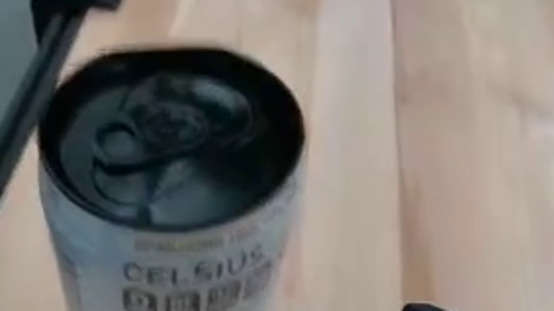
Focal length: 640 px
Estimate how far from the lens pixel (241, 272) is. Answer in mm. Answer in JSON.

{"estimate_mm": 131}

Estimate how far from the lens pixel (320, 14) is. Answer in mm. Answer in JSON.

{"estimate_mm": 445}

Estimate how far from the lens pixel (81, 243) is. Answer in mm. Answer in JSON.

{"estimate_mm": 121}

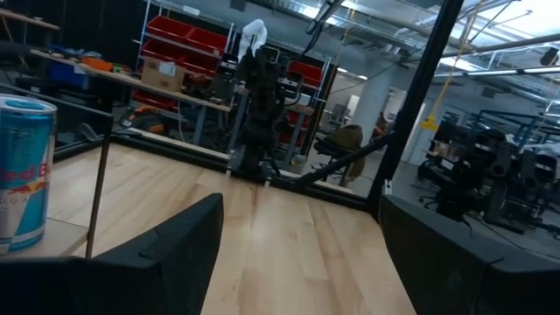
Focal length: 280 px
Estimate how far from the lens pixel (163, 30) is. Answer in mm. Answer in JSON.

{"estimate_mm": 3230}

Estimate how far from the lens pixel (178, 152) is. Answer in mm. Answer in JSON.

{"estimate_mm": 759}

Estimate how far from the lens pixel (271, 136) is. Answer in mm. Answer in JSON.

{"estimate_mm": 737}

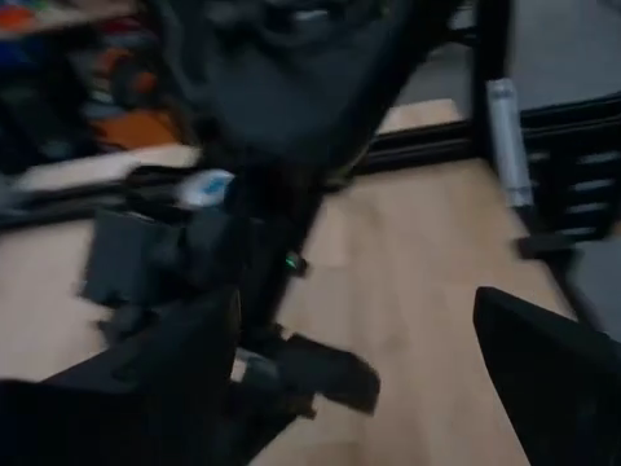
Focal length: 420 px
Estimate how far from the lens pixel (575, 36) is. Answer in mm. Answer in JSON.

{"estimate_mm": 2702}

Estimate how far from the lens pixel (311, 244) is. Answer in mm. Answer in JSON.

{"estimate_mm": 511}

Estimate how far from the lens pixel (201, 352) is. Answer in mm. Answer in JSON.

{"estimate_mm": 77}

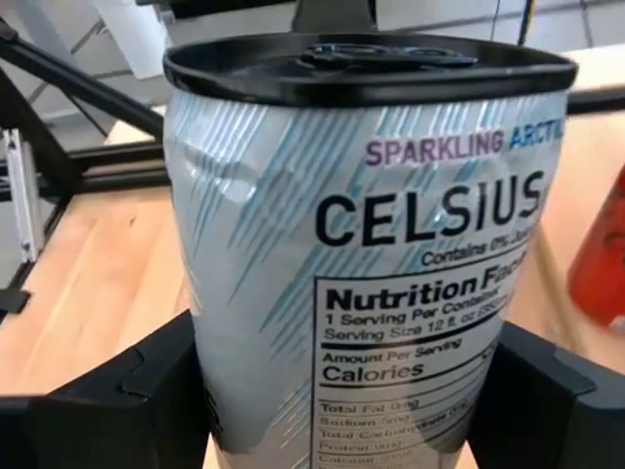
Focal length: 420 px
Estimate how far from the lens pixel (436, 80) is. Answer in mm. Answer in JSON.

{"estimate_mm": 42}

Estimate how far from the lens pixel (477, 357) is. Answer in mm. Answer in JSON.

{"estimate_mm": 67}

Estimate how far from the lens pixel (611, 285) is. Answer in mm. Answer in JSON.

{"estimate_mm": 252}

